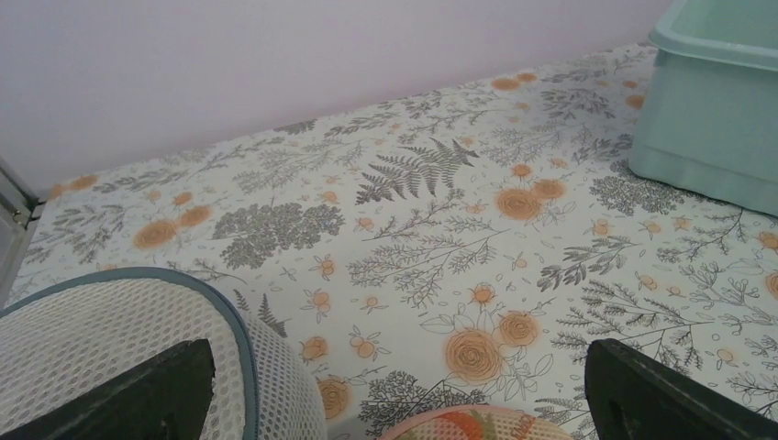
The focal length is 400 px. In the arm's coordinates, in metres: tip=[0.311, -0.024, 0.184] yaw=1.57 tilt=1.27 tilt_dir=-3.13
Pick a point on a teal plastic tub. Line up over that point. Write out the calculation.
Teal plastic tub: pixel (705, 137)
Spot straight below the gripper: below the picture
Gap right in the picture ≈ 0.264 m
Gap up in the picture ≈ 0.254 m
Picture right, in the arm's axes = (cos(yaw), sin(yaw)) = (cos(1.57), sin(1.57)) = (0.001, 1.000)
Picture up, in the arm's axes = (-sin(yaw), cos(yaw)) = (-1.000, 0.001)
Move = gap right * picture right + gap up * picture up = 0.264 * (0.001, 1.000) + 0.254 * (-1.000, 0.001) = (-0.254, 0.264) m
Target = tip + move = (0.311, -0.024) + (-0.254, 0.264) = (0.057, 0.240) m
Length of the move = sqrt((-0.254)^2 + 0.264^2) = 0.366 m
Lined up before the move (within 0.02 m)? 0.366 >= 0.02, so no
